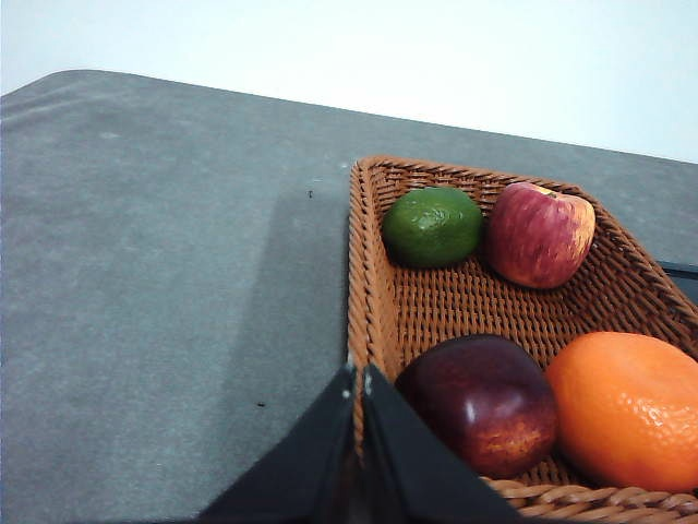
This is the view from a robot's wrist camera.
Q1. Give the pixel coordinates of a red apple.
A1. (540, 235)

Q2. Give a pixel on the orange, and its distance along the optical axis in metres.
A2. (627, 405), 0.206 m

